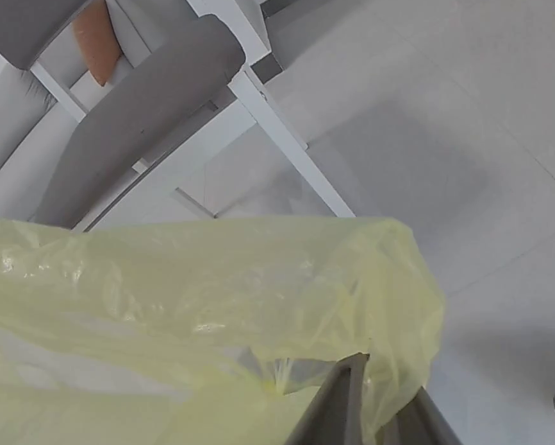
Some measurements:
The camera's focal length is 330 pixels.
| the spot at pixel (379, 196) depth | 68 centimeters |
| d(the spot at pixel (147, 164), the spot at pixel (521, 347)) | 57 centimeters |
| the spot at pixel (266, 161) camera range | 97 centimeters |
| depth at the spot at pixel (179, 12) | 105 centimeters |
| camera depth of the spot at pixel (147, 164) | 41 centimeters |
| foreground pick, the spot at pixel (432, 160) vs the spot at pixel (152, 172) | the spot at pixel (152, 172) |
| the spot at pixel (521, 347) distance from viewpoint | 39 centimeters |
| est. distance the spot at pixel (432, 160) to the spot at pixel (266, 161) | 49 centimeters |
